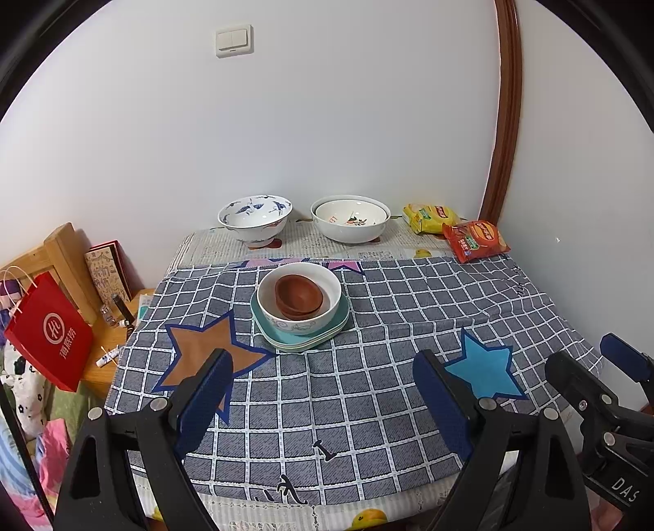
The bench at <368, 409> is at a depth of 29.3 cm.
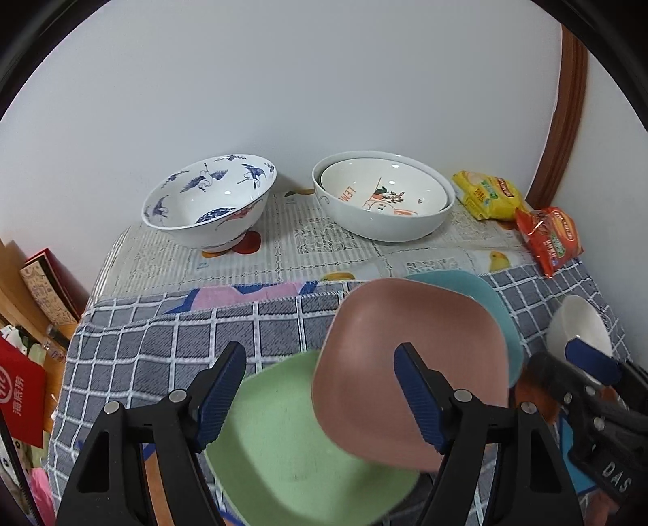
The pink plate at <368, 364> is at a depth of 16.7 cm.
